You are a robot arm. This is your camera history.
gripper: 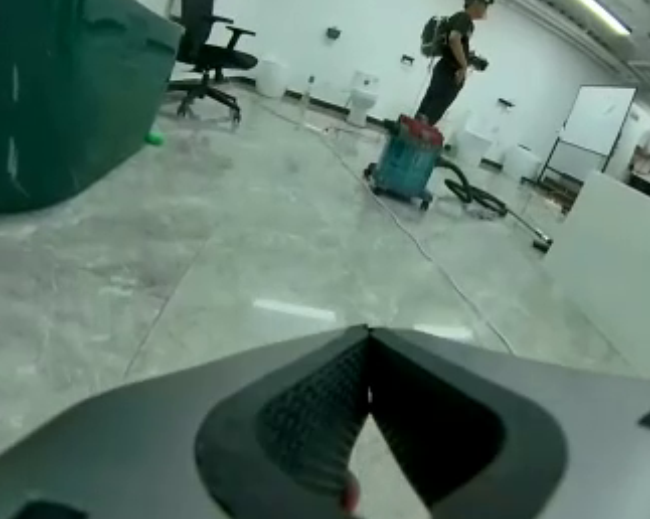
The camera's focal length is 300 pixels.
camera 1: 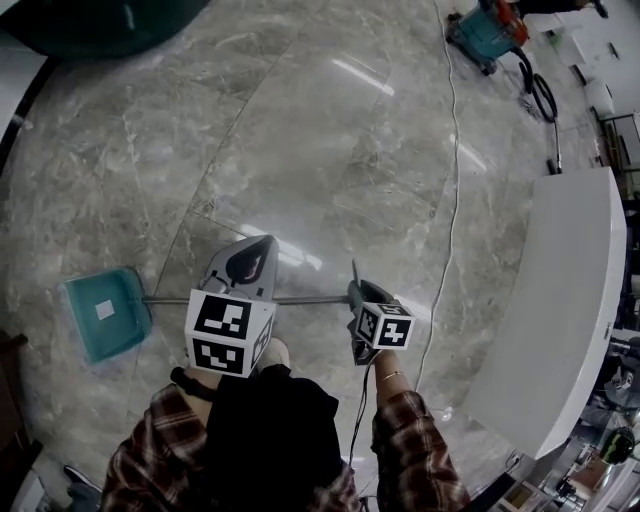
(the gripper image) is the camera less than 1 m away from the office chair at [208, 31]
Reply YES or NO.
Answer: NO
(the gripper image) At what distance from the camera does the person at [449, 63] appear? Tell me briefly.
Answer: Roughly 2.16 m.
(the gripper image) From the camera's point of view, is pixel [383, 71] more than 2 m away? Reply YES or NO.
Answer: YES
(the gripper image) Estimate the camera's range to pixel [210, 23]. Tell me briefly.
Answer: About 1.52 m from the camera.
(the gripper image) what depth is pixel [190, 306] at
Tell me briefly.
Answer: About 0.67 m.
